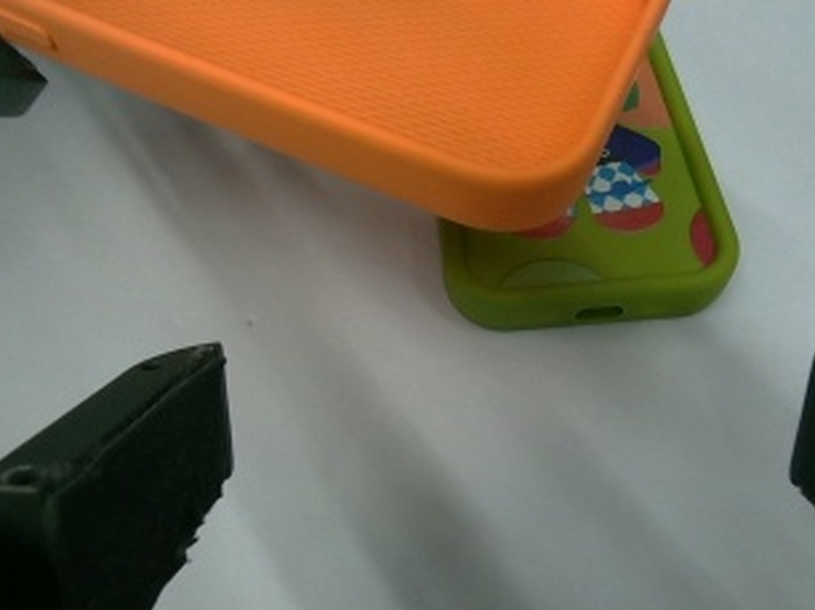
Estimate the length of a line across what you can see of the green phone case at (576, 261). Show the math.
True size ≈ 7.6 cm
Edges: (499, 329), (705, 151)
Size in the image = √((705 - 499)² + (329 - 151)²) = 272 px
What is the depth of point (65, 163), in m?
0.18
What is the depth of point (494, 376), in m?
0.14
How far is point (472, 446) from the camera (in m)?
0.14
